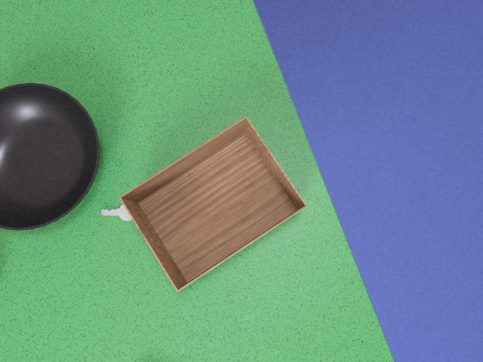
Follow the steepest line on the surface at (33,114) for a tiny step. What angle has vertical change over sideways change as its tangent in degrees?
Around 38 deg.

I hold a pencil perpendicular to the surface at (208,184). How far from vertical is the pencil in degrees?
Around 0 deg.

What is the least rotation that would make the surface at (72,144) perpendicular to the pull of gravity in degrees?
Around 6 deg.

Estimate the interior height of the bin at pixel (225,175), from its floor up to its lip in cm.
Around 6.8cm.

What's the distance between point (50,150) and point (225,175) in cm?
Around 22.4cm.

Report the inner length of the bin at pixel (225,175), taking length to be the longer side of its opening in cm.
Around 16.1cm.

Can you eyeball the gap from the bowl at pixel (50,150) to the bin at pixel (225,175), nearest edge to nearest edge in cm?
Around 4.3cm.

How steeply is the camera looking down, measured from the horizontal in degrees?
Around 82 deg.

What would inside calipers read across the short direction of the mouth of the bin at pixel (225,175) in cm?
Around 11.6cm.

